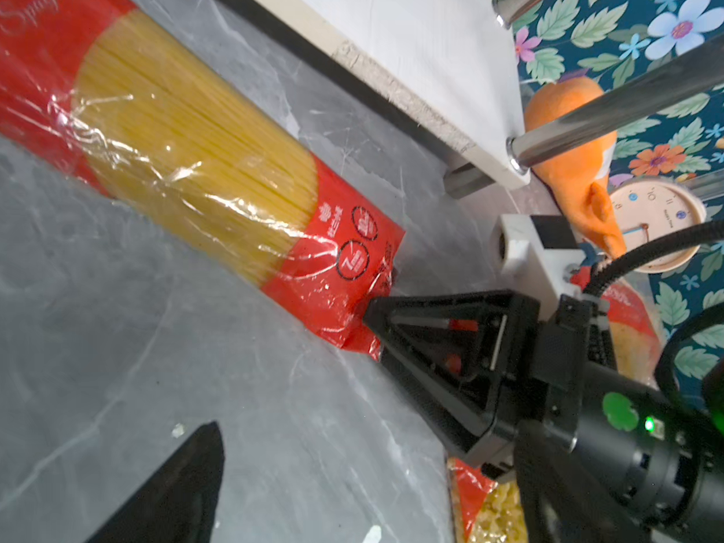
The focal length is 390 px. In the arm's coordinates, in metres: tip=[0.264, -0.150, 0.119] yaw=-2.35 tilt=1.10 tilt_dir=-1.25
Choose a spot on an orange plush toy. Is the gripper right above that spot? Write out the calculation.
Orange plush toy: pixel (575, 174)
Spot straight below the gripper: (198, 440)
Offset right in the image ≈ 0.359 m
Offset up in the image ≈ 0.245 m
Image right, in the arm's axes = (cos(yaw), sin(yaw)) = (cos(-2.35), sin(-2.35)) = (-0.703, -0.711)
Image up, in the arm's axes = (-sin(yaw), cos(yaw)) = (0.711, -0.703)
Move = offset right * image right + offset up * image up = 0.359 * (-0.703, -0.711) + 0.245 * (0.711, -0.703) = (-0.078, -0.427) m
Target = tip + move = (0.264, -0.150) + (-0.078, -0.427) = (0.186, -0.577) m
Distance to move = sqrt((-0.078)^2 + (-0.427)^2) = 0.434 m
Lined up (within 0.02 m)? 0.434 >= 0.02, so no
